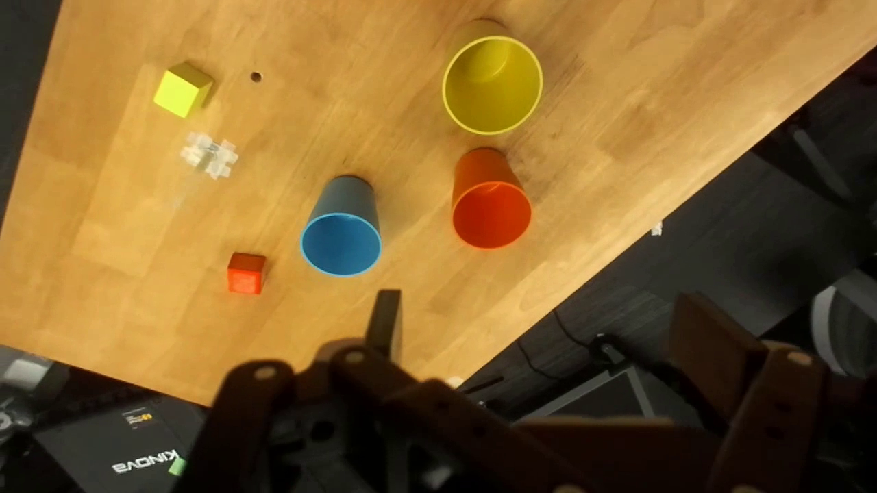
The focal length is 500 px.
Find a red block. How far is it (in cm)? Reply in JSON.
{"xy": [245, 272], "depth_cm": 56.4}
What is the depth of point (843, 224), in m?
0.928
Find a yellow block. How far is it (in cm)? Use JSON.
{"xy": [183, 89], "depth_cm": 42.8}
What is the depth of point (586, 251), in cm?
60.7
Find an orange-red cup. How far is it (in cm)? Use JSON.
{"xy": [491, 213], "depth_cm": 51.1}
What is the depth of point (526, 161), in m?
0.524
